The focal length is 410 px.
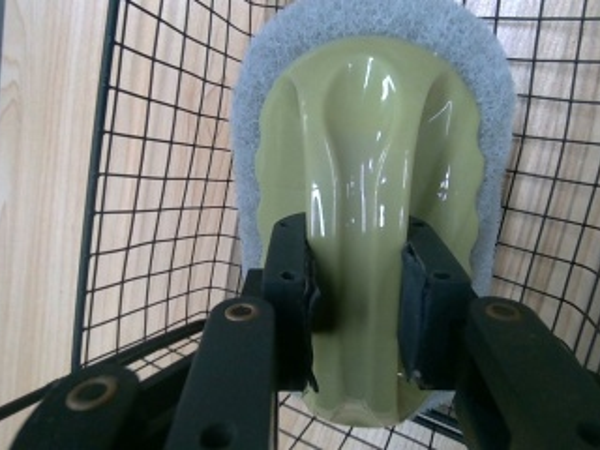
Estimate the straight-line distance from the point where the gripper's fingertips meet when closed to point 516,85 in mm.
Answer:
92

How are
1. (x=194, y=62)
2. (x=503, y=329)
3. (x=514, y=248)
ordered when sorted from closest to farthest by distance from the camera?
(x=503, y=329)
(x=514, y=248)
(x=194, y=62)

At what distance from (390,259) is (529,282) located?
8.9 cm

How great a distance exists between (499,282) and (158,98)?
0.610 feet

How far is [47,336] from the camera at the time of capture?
276 mm

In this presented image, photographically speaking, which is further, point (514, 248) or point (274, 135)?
point (514, 248)

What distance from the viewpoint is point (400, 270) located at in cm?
8.8

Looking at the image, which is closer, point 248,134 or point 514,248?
point 248,134

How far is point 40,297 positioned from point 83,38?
0.554 feet

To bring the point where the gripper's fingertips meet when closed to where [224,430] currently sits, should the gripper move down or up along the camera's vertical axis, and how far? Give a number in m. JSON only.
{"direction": "down", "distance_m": 0.018}

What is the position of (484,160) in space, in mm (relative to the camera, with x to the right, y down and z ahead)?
(47, -17, 103)

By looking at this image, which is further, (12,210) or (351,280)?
(12,210)

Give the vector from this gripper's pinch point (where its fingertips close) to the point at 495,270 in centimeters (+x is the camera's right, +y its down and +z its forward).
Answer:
(6.2, 1.0, 3.9)

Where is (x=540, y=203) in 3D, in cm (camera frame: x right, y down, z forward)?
(8.6, -0.8, 14.3)

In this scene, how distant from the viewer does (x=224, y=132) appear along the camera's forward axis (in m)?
0.200

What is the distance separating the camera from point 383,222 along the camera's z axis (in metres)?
0.087

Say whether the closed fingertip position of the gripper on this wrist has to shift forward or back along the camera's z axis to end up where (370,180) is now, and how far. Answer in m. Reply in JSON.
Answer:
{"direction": "back", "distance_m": 0.025}

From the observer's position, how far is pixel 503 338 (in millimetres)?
63

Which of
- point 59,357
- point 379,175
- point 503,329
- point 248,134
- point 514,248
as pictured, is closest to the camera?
point 503,329

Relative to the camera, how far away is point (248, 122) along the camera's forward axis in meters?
0.127

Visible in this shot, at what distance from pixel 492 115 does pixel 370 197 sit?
42mm

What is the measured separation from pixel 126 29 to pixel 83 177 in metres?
0.090

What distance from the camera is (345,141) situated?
3.51 inches

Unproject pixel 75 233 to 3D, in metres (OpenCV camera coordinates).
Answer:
(-0.140, 0.005, 0.255)

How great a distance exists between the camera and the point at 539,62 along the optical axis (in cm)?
14.0

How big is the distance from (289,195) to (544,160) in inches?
3.81

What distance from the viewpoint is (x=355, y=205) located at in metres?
0.089
